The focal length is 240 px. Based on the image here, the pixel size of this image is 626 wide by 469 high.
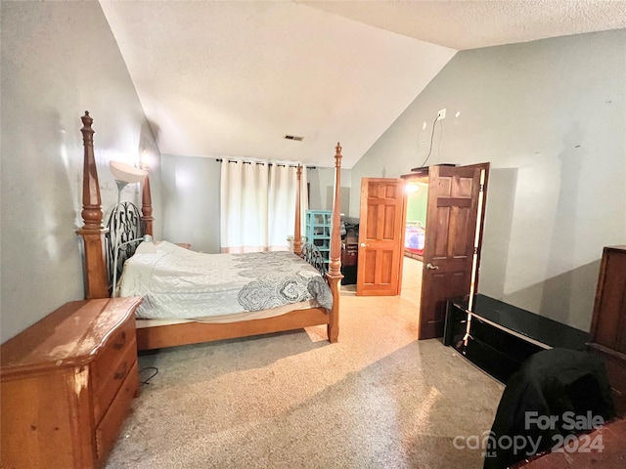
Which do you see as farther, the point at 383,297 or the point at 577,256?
the point at 383,297

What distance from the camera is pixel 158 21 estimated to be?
7.32ft

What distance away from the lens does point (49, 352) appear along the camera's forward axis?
1.12 meters

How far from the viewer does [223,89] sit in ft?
9.91

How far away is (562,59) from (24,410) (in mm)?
4195

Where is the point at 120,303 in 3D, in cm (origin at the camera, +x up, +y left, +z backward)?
(-48, 134, -170)

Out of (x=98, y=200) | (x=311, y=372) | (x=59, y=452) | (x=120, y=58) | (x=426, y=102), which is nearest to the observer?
(x=59, y=452)

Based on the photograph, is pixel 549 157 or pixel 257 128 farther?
pixel 257 128

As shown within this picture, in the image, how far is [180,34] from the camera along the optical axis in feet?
7.77

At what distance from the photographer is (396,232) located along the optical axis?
12.9 feet

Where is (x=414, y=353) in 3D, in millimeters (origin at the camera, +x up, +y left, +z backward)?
(-1205, -1026, -2473)

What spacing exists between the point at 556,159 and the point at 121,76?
431 centimetres

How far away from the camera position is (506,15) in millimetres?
1802

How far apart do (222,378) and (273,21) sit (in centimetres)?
325

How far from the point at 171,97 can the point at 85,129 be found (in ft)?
5.85

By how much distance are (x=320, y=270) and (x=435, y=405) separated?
1.62 metres

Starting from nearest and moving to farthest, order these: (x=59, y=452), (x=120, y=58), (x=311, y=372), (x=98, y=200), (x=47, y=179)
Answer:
(x=59, y=452) < (x=47, y=179) < (x=98, y=200) < (x=311, y=372) < (x=120, y=58)

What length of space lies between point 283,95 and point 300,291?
251cm

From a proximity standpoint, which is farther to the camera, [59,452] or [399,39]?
[399,39]

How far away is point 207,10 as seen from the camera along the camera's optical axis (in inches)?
84.8

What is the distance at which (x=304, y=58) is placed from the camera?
271 centimetres

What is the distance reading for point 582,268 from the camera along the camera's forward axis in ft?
6.56

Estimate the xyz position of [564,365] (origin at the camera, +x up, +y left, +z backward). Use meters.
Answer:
(-0.50, -0.95, -0.92)
